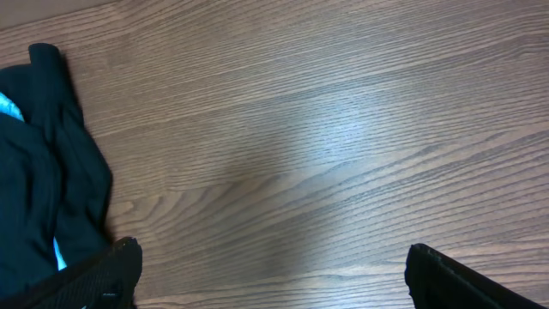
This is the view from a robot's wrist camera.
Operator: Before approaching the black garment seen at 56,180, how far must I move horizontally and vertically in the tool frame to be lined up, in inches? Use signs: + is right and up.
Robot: (-9.8, -3.6)
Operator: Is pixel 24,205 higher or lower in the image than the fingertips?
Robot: higher
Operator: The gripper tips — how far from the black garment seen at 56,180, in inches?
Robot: 13.0
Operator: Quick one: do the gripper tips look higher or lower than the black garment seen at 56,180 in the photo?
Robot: lower
